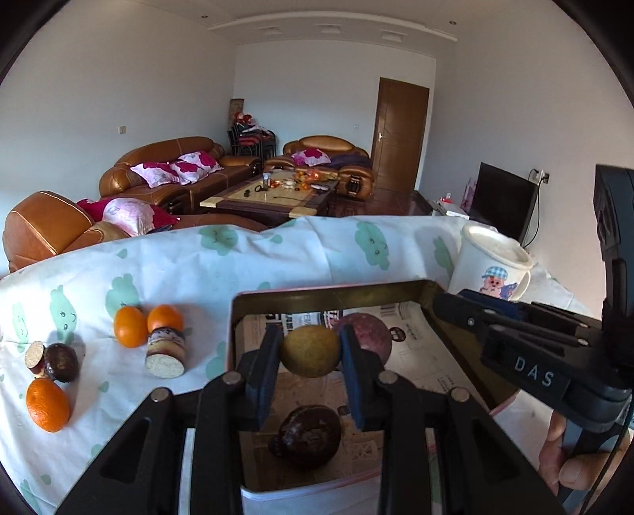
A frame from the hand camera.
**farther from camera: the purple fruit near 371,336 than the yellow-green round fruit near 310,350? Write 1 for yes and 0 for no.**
1

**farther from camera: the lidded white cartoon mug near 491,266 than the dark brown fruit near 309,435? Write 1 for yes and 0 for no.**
1

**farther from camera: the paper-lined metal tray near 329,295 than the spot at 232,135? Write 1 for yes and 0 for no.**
0

